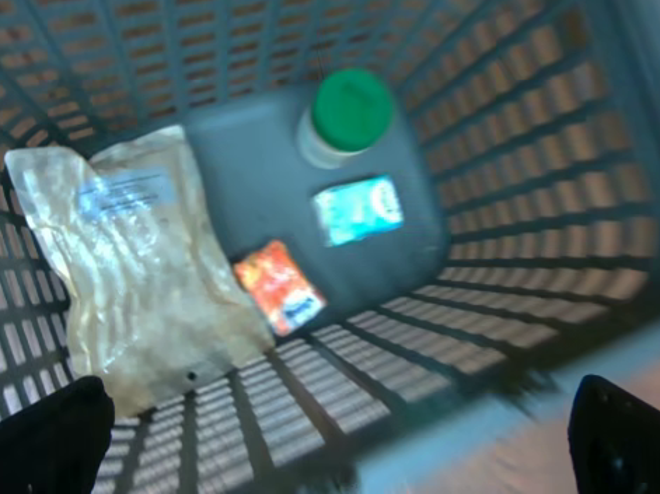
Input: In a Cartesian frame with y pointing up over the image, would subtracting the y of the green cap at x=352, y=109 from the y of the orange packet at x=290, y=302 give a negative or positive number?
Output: negative
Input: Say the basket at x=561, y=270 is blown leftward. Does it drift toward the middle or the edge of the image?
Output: the middle
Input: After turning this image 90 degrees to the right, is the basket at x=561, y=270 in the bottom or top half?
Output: bottom
